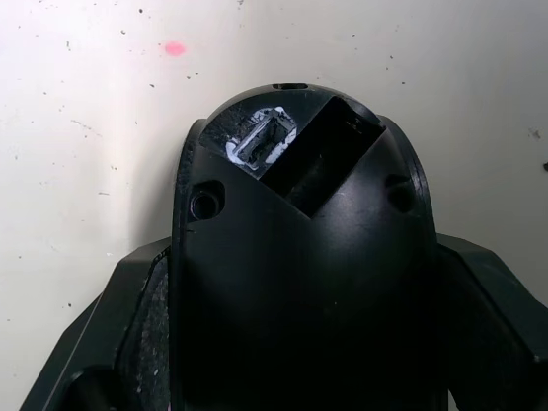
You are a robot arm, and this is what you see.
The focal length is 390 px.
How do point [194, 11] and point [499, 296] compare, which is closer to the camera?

point [499, 296]

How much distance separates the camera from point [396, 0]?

roughly 12.1 centimetres

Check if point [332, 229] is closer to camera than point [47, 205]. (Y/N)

Y

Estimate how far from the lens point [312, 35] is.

roughly 11.8 centimetres

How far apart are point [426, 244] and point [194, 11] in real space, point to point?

roughly 9.7 centimetres

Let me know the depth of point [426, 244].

roughly 8.0 centimetres

